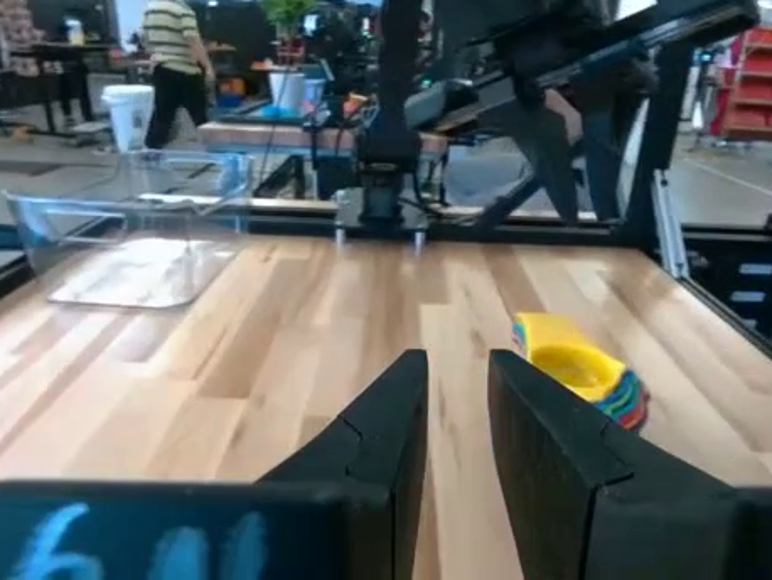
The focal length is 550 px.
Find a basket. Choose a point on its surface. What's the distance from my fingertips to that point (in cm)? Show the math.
Where the fingertips would meet: at (465, 376), depth: about 11.0 cm
Basket: at (132, 240), depth: about 49.7 cm
Forward = object depth - fingertip depth = 49.7 - 11.0 = 38.7 cm
Right of the fingertips: about -26.9 cm
Down from the fingertips: about -5.6 cm
Straight-line distance = sqrt(forward^2 + right^2 + down^2) = sqrt(38.7^2 + (-26.9)^2 + (-5.6)^2) = 47.5 cm
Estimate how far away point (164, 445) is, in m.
0.35
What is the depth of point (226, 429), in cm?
36.9
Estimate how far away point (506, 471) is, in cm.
9.2
